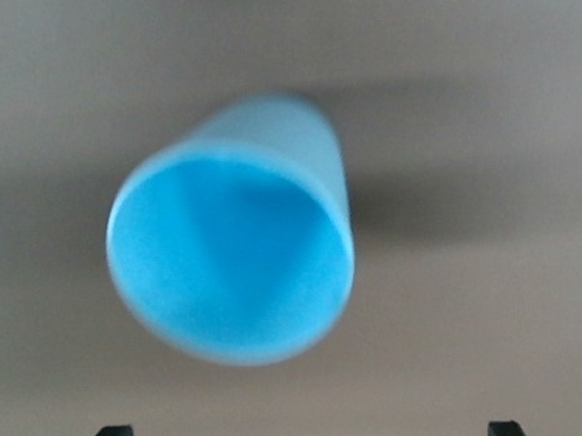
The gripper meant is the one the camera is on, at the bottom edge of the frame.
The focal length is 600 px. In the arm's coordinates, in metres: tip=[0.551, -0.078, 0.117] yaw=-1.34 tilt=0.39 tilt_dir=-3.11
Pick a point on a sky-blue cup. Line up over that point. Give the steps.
Sky-blue cup: pixel (231, 240)
Spot straight below the gripper: (347, 221)
Gap right in the picture ≈ -0.045 m
Gap up in the picture ≈ 0.004 m
Picture right, in the arm's axes = (cos(yaw), sin(yaw)) = (cos(-1.34), sin(-1.34)) = (0.229, -0.973)
Picture up, in the arm's axes = (-sin(yaw), cos(yaw)) = (0.973, 0.229)
Move = gap right × picture right + gap up × picture up = -0.045 × (0.229, -0.973) + 0.004 × (0.973, 0.229) = (-0.006, 0.045) m
Target = tip + move = (0.551, -0.078) + (-0.006, 0.045) = (0.545, -0.033) m
Length of the move = √((-0.006)² + 0.045²) = 0.045 m
Lined up to begin with (within 0.02 m)? 0.045 ≥ 0.02, so no
